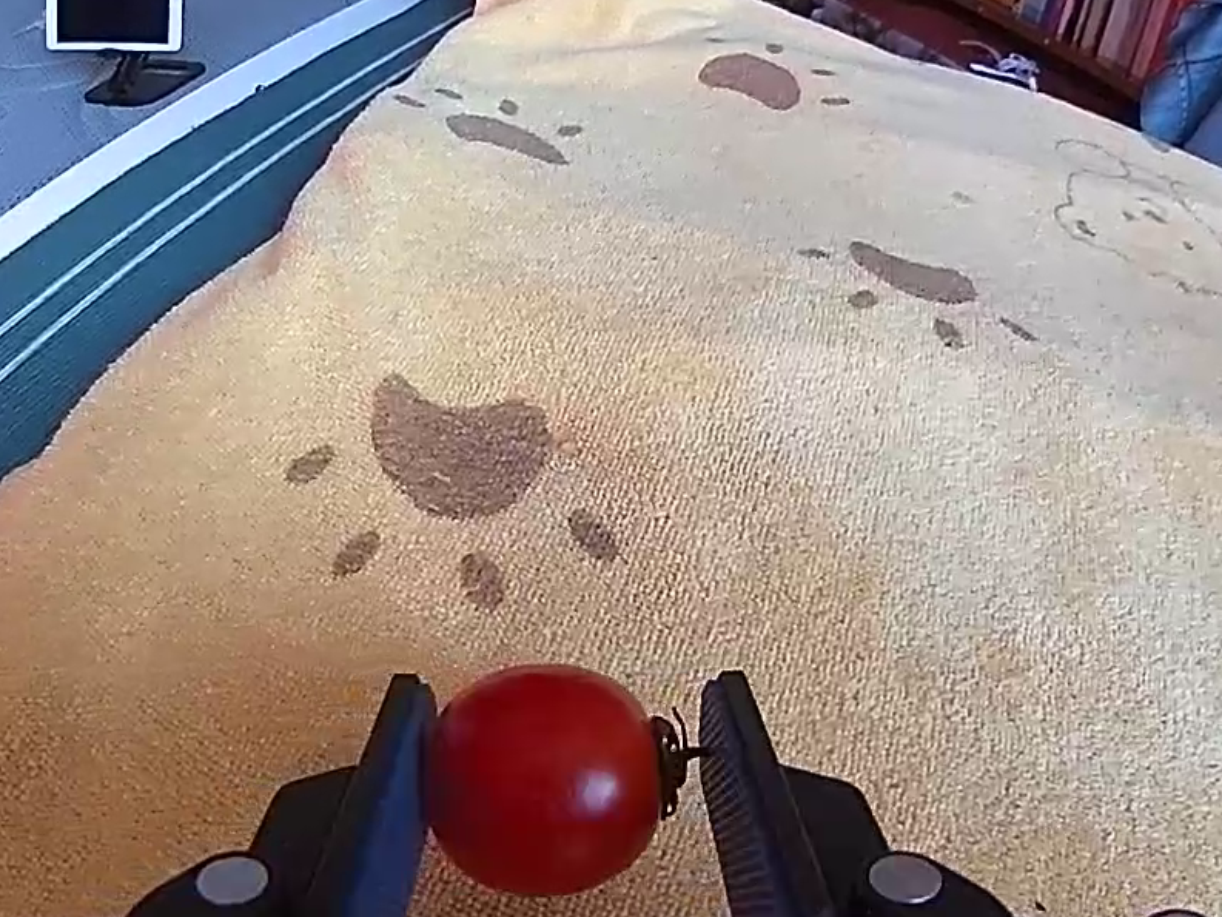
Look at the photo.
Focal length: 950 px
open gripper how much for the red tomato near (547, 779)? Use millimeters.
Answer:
About 30 millimeters.
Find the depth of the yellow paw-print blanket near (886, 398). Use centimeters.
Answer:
Somewhere near 23.1 centimeters.
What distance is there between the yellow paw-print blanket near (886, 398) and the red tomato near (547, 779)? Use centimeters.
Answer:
They're about 16.2 centimeters apart.
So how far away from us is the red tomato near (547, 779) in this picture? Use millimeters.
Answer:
Close to 102 millimeters.
